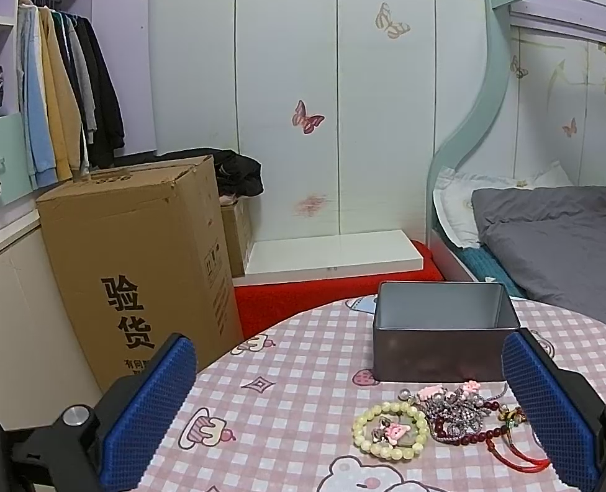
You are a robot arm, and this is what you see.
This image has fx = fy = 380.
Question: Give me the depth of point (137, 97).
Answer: The depth is 4.3ft.

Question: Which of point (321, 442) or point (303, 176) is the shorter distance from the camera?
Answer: Point (321, 442) is the nearer one.

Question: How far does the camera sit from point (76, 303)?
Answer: The camera is 3.1ft from point (76, 303).

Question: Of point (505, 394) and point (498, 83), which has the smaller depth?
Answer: The closer one is point (505, 394).

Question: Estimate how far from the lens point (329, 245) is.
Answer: It's 5.0ft away.

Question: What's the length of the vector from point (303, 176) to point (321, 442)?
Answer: Close to 4.3ft.

